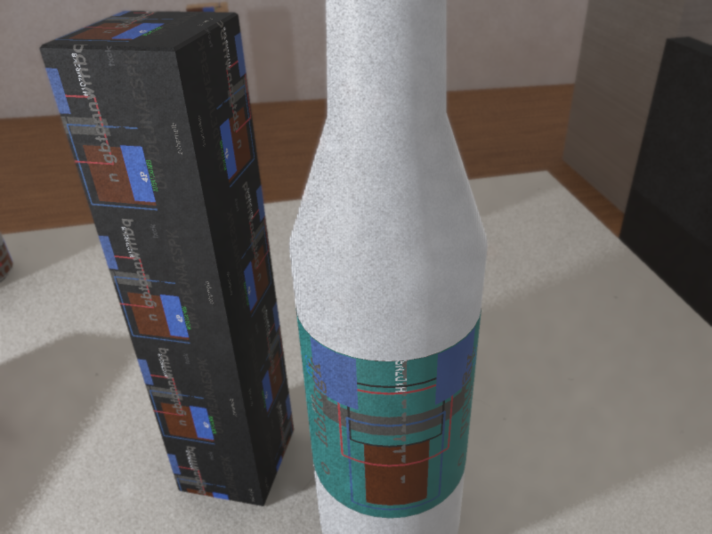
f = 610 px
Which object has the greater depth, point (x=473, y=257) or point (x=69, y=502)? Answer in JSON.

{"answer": "point (x=69, y=502)"}

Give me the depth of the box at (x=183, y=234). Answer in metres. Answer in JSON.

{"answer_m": 0.192}

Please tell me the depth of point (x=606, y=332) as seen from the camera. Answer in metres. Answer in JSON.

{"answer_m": 0.356}

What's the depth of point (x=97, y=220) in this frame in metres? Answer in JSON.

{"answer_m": 0.197}

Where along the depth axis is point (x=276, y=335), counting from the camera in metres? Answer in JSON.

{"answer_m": 0.262}

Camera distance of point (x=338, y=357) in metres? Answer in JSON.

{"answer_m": 0.180}

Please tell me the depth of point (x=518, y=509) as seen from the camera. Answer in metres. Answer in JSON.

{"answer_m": 0.263}

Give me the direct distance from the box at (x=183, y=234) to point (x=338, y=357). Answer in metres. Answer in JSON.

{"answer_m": 0.062}

